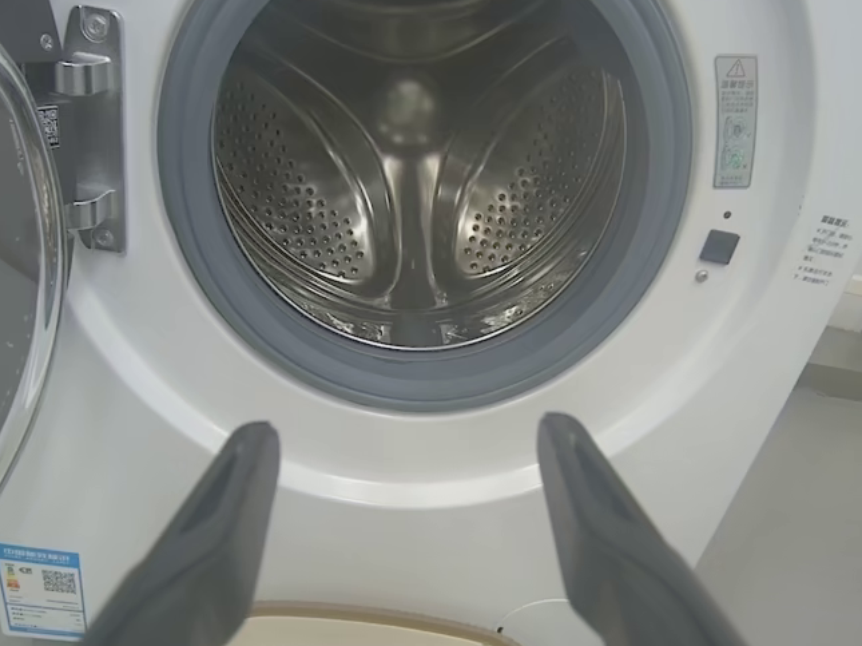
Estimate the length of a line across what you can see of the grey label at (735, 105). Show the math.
Actual span ≈ 7.9 cm
Endpoints: (735, 188), (736, 55)
Apparent span = sqrt((736 - 735)^2 + (188 - 55)^2) = 133 px
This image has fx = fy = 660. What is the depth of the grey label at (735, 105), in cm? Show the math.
Depth = focal length * actual span / apparent span = 660 * 7.9 / 133 = 39.2 cm
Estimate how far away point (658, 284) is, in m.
0.438
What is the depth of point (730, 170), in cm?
40.4
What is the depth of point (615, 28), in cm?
35.6
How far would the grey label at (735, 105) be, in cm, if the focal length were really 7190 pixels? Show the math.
Depth = focal length * actual span / apparent span = 7190 * 7.9 / 133 = 427.1 cm
